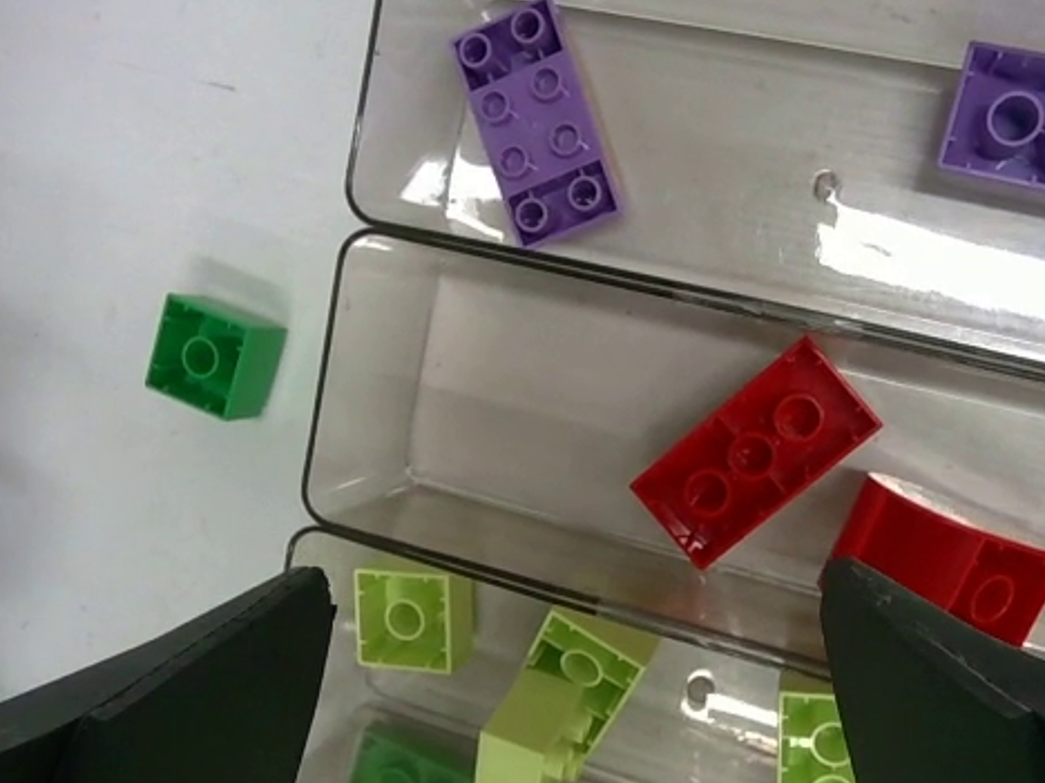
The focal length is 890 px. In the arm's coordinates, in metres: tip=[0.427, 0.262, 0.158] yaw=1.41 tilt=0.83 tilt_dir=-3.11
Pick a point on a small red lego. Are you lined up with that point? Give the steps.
Small red lego: at (796, 418)
Spot straight below the gripper: (663, 511)
Error right in the picture ≈ 0.036 m
Error up in the picture ≈ 0.026 m
Picture right, in the arm's axes = (cos(yaw), sin(yaw)) = (cos(1.41), sin(1.41)) = (0.160, 0.987)
Picture up, in the arm's axes = (-sin(yaw), cos(yaw)) = (-0.987, 0.160)
Move = error right * picture right + error up * picture up = 0.036 * (0.160, 0.987) + 0.026 * (-0.987, 0.160) = (-0.020, 0.040) m
Target = tip + move = (0.427, 0.262) + (-0.020, 0.040) = (0.407, 0.302) m
Distance to move = sqrt((-0.020)^2 + 0.040^2) = 0.045 m
Lined up (within 0.02 m)? 0.045 >= 0.02, so no
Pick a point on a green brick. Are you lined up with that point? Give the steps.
Green brick: at (215, 355)
Spot straight below the gripper: (663, 511)
Error right in the picture ≈ -0.142 m
Error up in the picture ≈ 0.048 m
Picture right, in the arm's axes = (cos(yaw), sin(yaw)) = (cos(1.41), sin(1.41)) = (0.160, 0.987)
Picture up, in the arm's axes = (-sin(yaw), cos(yaw)) = (-0.987, 0.160)
Move = error right * picture right + error up * picture up = -0.142 * (0.160, 0.987) + 0.048 * (-0.987, 0.160) = (-0.070, -0.132) m
Target = tip + move = (0.427, 0.262) + (-0.070, -0.132) = (0.357, 0.130) m
Distance to move = sqrt((-0.070)^2 + (-0.132)^2) = 0.149 m
Lined up (within 0.02 m)? 0.149 >= 0.02, so no
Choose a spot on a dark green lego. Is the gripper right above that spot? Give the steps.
Dark green lego: at (409, 779)
Spot straight below the gripper: (663, 511)
Error right in the picture ≈ -0.077 m
Error up in the picture ≈ -0.081 m
Picture right, in the arm's axes = (cos(yaw), sin(yaw)) = (cos(1.41), sin(1.41)) = (0.160, 0.987)
Picture up, in the arm's axes = (-sin(yaw), cos(yaw)) = (-0.987, 0.160)
Move = error right * picture right + error up * picture up = -0.077 * (0.160, 0.987) + (-0.081) * (-0.987, 0.160) = (0.068, -0.089) m
Target = tip + move = (0.427, 0.262) + (0.068, -0.089) = (0.495, 0.173) m
Distance to move = sqrt(0.068^2 + (-0.089)^2) = 0.112 m
Lined up (within 0.02 m)? 0.112 >= 0.02, so no
